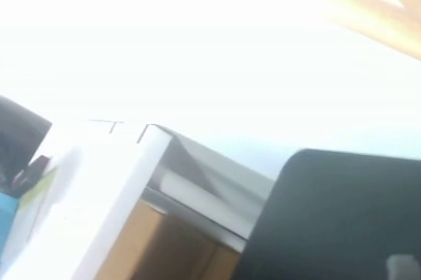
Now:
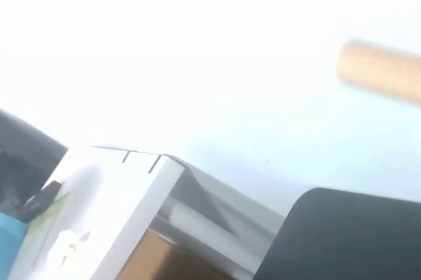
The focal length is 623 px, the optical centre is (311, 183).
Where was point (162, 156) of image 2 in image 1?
[150, 126]
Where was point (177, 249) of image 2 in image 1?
[168, 218]
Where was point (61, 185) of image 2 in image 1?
[49, 159]
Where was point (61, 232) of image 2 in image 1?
[53, 206]
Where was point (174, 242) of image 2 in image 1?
[165, 211]
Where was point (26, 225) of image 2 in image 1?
[17, 200]
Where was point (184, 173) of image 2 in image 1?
[172, 141]
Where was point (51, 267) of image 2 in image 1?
[45, 240]
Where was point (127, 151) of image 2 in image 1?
[114, 122]
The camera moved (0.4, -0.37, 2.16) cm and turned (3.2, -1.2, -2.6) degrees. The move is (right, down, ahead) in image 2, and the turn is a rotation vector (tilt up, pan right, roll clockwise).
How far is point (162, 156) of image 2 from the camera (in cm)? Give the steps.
Same point in image 1: (150, 126)
Lens distortion: small
With the camera's turn undone = (150, 126) rotated by (-3.2, 1.2, 2.6) degrees = (166, 154)
Disparity in x = 166 - 162 = 4 px, too small to triangulate
Depth ≈ 123.5 cm
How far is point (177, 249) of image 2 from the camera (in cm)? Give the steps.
Same point in image 1: (168, 218)
Lens distortion: small
With the camera's turn undone = (168, 218) rotated by (-3.2, 1.2, 2.6) degrees = (179, 247)
Disparity in x = 179 - 177 = 2 px, too small to triangulate
Depth ≈ 185.5 cm
